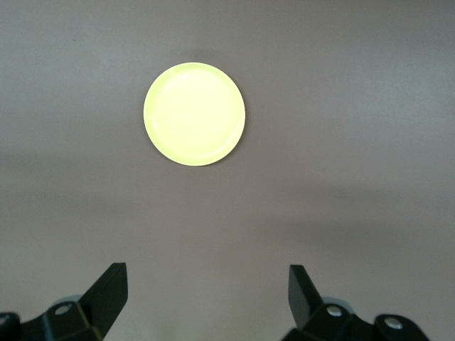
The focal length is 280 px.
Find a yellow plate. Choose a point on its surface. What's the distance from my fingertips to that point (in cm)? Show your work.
Where the fingertips would meet: at (211, 271), depth ≈ 16.4 cm
Yellow plate: at (193, 106), depth ≈ 50.7 cm
Forward = object depth - fingertip depth = 50.7 - 16.4 = 34.3 cm
Right of the fingertips ≈ -5.5 cm
Down from the fingertips ≈ -18.0 cm
Distance = sqrt(forward^2 + right^2 + down^2) = sqrt(34.3^2 + (-5.5)^2 + (-18.0)^2) = 39.1 cm
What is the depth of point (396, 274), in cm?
57.1
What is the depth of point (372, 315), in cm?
59.1
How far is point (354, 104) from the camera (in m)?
0.505
